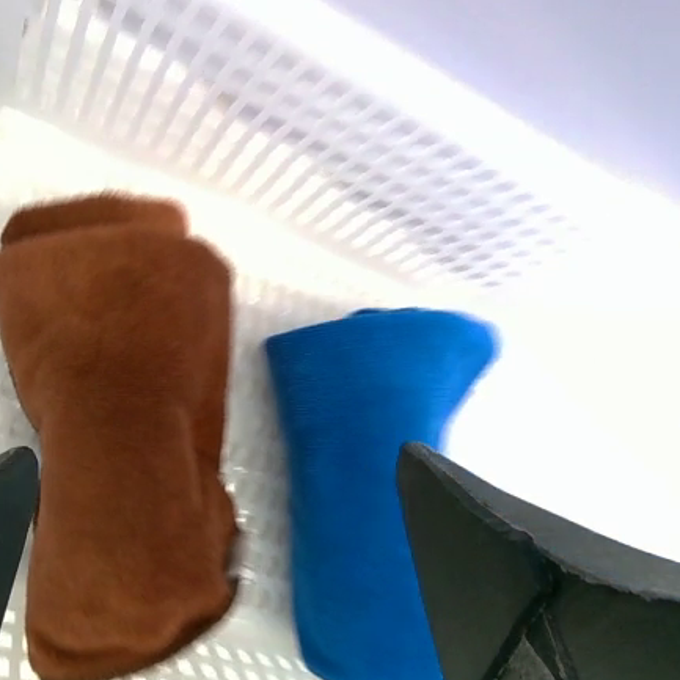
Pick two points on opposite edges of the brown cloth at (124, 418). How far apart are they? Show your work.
True span: about 15.8 cm
Edge pixels: (102, 194), (149, 665)
Span in the image = sqrt((149 - 102)^2 + (665 - 194)^2) = 473 px
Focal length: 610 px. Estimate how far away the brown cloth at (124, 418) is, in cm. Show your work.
Depth = focal length * true span / span in the image = 610 * 15.8 / 473 = 20.4 cm
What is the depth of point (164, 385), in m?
0.205
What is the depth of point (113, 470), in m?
0.197
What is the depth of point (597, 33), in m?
0.191
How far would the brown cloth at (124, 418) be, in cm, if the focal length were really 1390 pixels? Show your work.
Depth = focal length * true span / span in the image = 1390 * 15.8 / 473 = 46.4 cm
